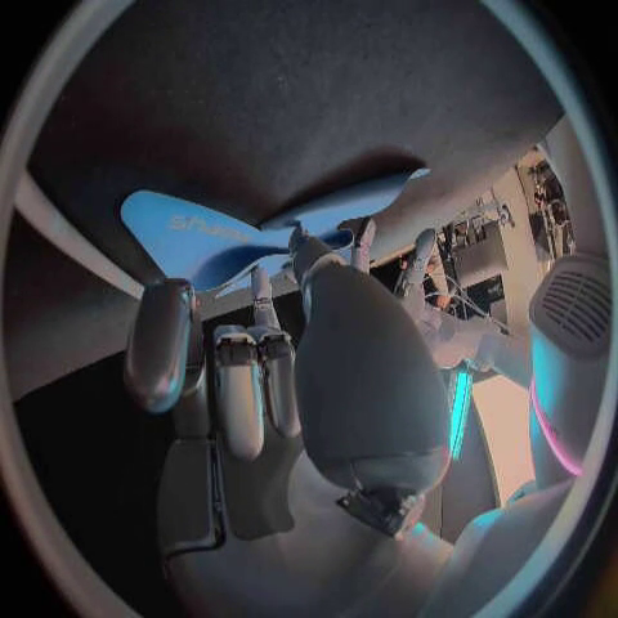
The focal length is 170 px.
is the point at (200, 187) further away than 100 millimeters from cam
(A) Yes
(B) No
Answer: B
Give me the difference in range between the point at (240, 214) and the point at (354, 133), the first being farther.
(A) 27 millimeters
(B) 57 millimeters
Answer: A
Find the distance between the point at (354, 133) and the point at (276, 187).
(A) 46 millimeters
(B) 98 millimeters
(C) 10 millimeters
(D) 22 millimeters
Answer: A
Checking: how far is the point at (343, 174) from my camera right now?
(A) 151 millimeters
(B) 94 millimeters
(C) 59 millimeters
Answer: B
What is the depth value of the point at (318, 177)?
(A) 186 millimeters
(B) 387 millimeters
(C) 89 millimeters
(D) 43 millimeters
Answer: C
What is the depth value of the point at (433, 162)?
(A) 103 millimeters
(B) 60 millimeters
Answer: A
